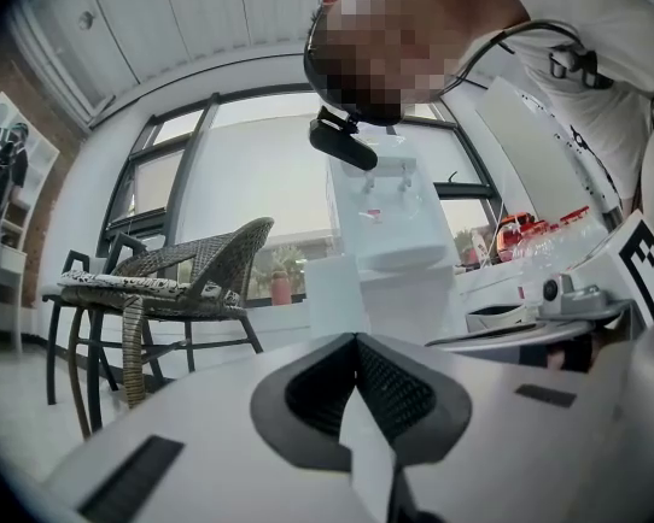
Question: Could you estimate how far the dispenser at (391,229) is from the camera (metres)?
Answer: approximately 0.436 metres

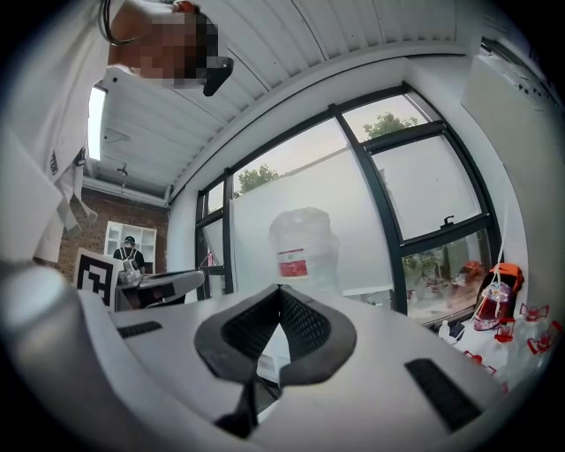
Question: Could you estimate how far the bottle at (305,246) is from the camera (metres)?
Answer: approximately 0.473 metres

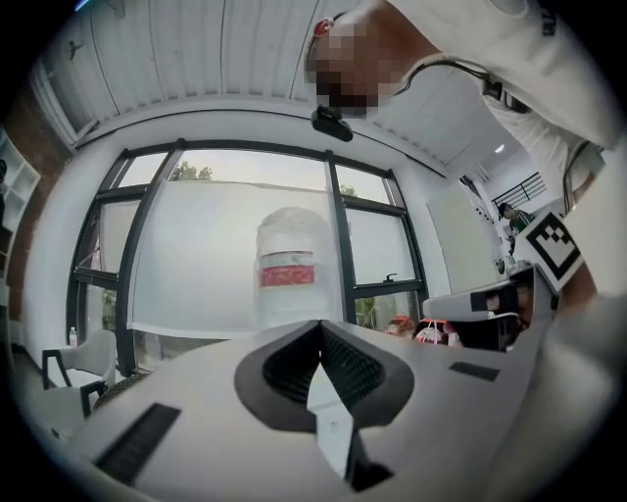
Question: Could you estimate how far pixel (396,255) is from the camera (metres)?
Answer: approximately 1.402 metres

